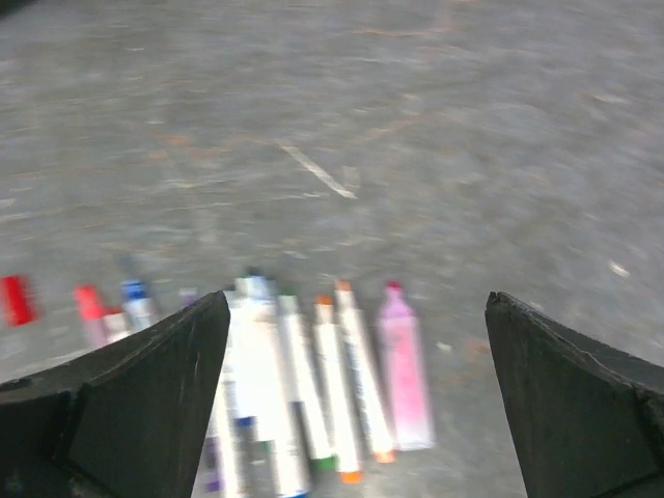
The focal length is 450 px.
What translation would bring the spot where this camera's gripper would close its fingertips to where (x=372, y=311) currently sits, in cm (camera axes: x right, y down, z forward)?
(1.9, 2.4, 14.6)

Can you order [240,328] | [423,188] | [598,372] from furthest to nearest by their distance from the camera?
1. [423,188]
2. [240,328]
3. [598,372]

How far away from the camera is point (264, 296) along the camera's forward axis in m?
0.28

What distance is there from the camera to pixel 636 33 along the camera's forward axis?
37.9 cm

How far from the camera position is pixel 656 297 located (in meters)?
0.30

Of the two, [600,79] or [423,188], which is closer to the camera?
[423,188]

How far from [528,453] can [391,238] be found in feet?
0.69

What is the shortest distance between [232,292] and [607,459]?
249mm

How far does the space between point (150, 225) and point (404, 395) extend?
0.20 meters

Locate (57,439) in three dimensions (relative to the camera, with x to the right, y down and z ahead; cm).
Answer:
(-4.0, 2.8, 6.8)

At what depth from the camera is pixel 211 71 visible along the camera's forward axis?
0.35 m

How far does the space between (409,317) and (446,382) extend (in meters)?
0.05

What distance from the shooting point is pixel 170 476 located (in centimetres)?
10.6

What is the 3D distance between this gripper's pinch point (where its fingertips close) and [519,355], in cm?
5.5

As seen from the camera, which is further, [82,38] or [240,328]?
[82,38]

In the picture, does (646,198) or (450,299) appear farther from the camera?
(646,198)

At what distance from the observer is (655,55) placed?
1.223ft

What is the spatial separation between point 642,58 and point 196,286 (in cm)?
41.3

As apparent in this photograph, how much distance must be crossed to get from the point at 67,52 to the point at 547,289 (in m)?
0.40

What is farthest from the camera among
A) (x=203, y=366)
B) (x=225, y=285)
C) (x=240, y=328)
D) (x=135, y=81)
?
(x=135, y=81)

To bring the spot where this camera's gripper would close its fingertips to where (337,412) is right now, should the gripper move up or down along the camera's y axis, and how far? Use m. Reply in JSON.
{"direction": "down", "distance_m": 0.080}

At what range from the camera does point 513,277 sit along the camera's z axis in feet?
1.00

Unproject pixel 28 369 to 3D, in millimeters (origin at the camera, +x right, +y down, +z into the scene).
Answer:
(-181, 72, 279)

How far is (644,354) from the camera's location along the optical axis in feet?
0.95

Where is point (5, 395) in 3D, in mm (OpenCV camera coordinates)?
(-48, 21, 68)

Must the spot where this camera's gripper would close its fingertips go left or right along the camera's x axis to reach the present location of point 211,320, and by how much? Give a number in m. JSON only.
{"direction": "left", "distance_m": 0.043}

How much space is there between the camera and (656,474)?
61 mm
